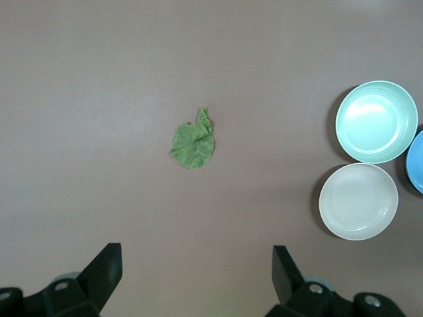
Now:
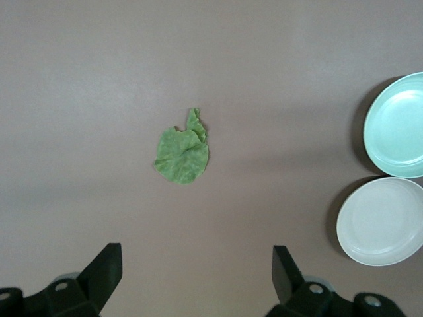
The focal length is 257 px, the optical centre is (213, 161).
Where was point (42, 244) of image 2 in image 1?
[74, 220]
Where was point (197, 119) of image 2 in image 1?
[206, 116]
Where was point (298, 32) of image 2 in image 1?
[282, 52]
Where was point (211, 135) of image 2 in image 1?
[216, 129]
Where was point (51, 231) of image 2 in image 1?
[83, 209]
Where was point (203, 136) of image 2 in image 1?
[210, 129]
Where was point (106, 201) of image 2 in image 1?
[130, 183]
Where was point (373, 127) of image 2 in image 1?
[343, 123]
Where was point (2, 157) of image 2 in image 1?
[50, 146]
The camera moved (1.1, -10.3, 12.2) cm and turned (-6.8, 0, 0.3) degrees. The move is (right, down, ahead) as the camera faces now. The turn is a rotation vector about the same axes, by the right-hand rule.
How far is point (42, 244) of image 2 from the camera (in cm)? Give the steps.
Same point in image 1: (74, 220)
Lens distortion: small
Without the rotation = (74, 220) rotated by (6.8, 0, -0.3) degrees = (77, 189)
Shift in y = 189 − 244 = -55 px
Pixels from centre = 189 − 161 = 28 px
Depth = (focal length × move down − pixels from centre × move ahead) ÷ shift = (257 × (-10.3) − 28 × 12.2) ÷ (-55) = (-2647.1 − 341.6) ÷ (-55) = -2988.7 ÷ (-55) = 54.3 cm
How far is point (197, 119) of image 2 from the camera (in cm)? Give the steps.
Same point in image 1: (206, 116)
Lens distortion: small
Without the rotation = (206, 116) rotated by (6.8, 0, -0.3) degrees = (205, 84)
Shift in y = 84 − 119 = -35 px
Pixels from centre = 84 − 161 = -77 px
Depth = (focal length × move down − pixels from centre × move ahead) ÷ shift = (257 × (-10.3) − (-77) × 12.2) ÷ (-35) = (-2647.1 − (-939.4)) ÷ (-35) = -1707.7 ÷ (-35) = 48.8 cm
